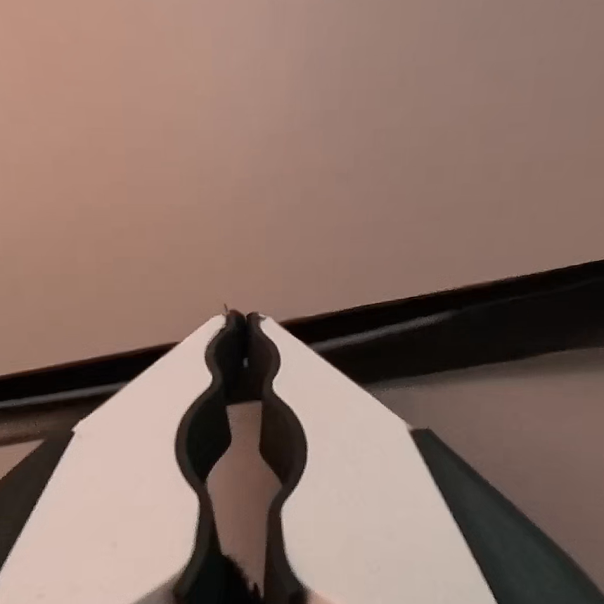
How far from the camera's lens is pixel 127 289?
0.596 ft

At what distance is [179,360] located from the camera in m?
0.115

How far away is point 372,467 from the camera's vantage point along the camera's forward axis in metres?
0.088

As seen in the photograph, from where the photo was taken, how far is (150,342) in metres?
0.180

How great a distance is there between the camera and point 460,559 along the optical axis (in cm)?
7.2

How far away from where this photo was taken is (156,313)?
0.594ft
